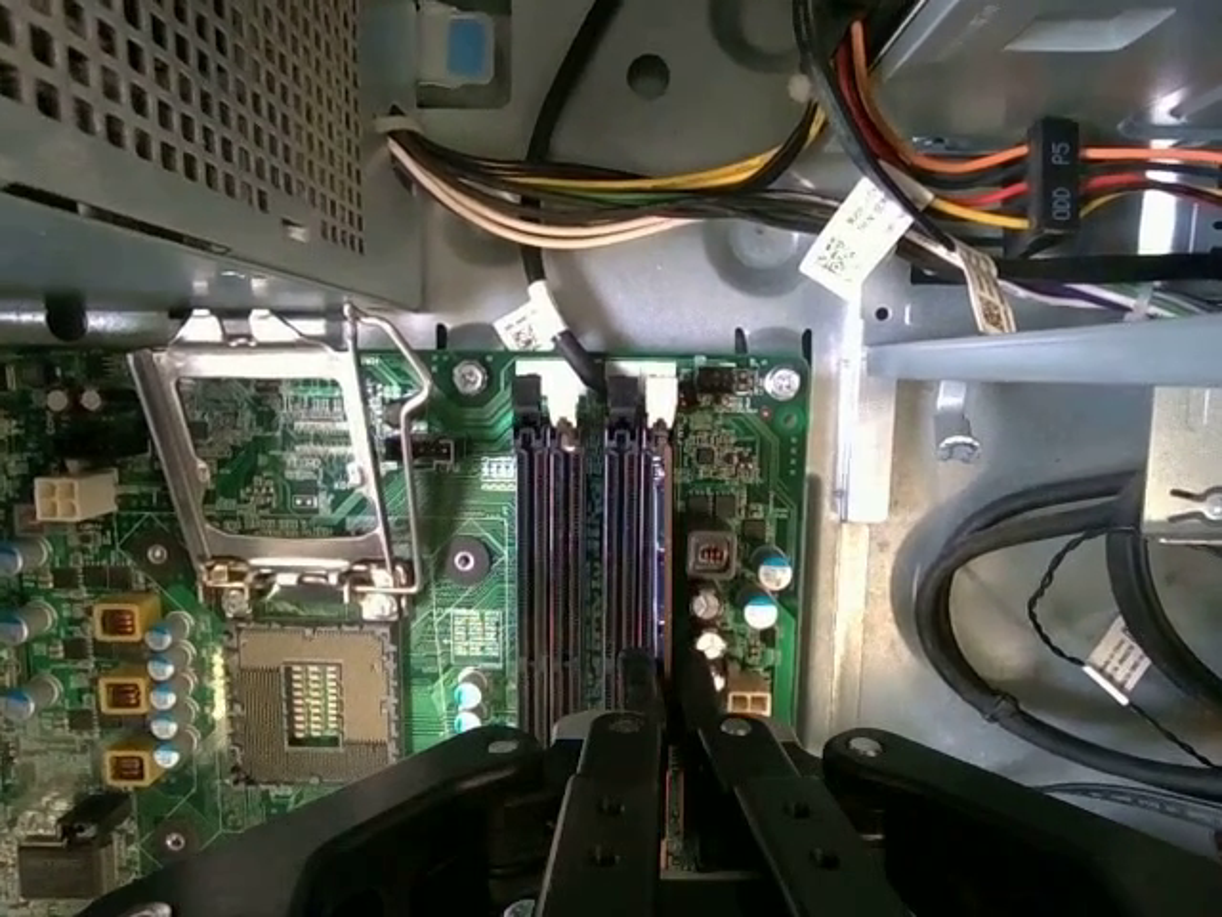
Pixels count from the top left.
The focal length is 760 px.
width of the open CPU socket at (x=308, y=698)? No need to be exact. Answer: Something like 40 mm.
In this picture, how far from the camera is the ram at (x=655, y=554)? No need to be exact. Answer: It's about 163 mm away.
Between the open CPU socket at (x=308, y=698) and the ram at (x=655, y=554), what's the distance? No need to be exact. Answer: Straight line: 95 mm.
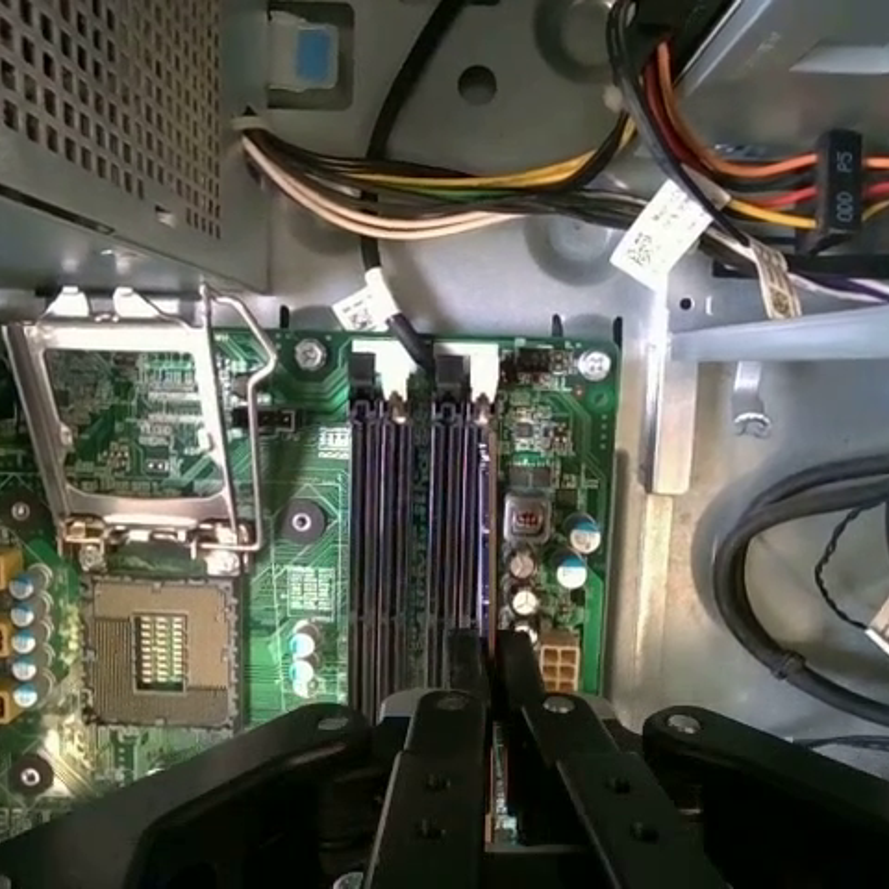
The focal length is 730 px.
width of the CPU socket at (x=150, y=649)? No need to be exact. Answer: Something like 38 mm.
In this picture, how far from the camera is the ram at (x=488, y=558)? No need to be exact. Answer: It's about 179 mm away.
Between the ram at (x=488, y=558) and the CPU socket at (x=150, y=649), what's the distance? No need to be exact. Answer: Straight line: 94 mm.
